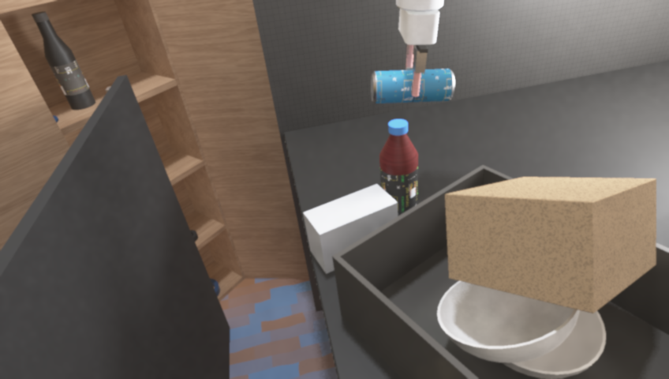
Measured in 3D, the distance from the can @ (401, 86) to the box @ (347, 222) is 9.5 inches.
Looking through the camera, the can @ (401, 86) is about 26.7 inches away.
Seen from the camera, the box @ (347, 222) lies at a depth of 24.9 inches.
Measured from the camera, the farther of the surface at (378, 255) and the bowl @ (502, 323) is the surface at (378, 255).
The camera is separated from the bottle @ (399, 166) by 26.0 inches.
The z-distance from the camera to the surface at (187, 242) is 46.0 inches.
